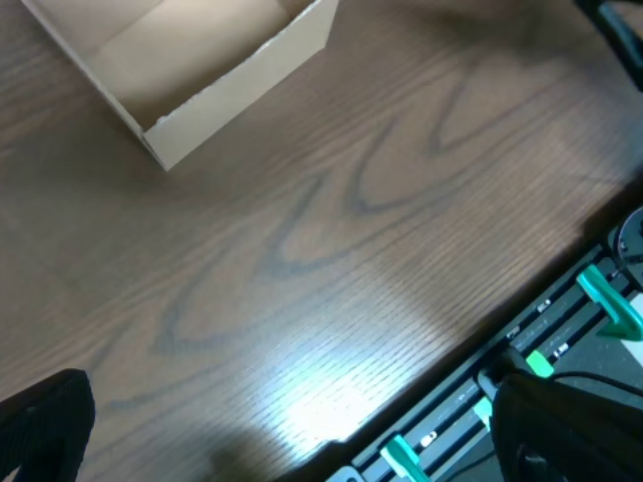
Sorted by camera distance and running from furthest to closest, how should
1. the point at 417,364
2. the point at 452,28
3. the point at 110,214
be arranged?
1. the point at 452,28
2. the point at 417,364
3. the point at 110,214

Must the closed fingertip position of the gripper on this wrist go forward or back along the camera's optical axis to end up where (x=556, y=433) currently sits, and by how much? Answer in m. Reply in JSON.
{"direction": "back", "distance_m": 0.019}

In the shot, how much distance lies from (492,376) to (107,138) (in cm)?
39.3

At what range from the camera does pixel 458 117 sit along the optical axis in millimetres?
428

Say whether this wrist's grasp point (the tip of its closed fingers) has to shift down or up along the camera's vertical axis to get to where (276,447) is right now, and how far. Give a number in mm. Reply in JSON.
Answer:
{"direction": "down", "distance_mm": 143}

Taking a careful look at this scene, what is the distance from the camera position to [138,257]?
36.8 cm

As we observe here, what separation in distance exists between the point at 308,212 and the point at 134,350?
0.193 metres

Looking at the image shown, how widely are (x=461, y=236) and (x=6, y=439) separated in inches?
15.57

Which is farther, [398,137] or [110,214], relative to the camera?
[398,137]

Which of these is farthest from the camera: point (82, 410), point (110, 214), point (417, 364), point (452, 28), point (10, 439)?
point (452, 28)

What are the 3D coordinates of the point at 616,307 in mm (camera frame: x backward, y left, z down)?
(-396, -257, 58)

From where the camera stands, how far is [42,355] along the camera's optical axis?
0.347 m

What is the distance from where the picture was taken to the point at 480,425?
0.379 meters

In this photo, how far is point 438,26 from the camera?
43.6 cm

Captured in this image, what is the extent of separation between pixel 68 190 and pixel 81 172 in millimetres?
19

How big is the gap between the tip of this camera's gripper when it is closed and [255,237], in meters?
0.297

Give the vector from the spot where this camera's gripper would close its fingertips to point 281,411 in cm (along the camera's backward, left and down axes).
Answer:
(-27.8, 2.7, 11.3)

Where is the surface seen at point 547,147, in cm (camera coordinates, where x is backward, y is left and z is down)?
(-43.9, -21.9, -9.1)

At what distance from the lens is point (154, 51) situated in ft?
1.276

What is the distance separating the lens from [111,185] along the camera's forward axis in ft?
1.216

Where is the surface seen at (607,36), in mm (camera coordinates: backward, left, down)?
(-275, -173, -124)

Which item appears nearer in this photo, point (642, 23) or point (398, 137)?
point (398, 137)

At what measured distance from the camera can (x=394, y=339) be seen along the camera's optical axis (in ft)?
1.296

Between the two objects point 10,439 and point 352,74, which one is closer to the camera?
point 10,439

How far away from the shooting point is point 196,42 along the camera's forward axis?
39.6cm

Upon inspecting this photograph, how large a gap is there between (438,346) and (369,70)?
0.872ft

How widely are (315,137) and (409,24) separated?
0.492 ft
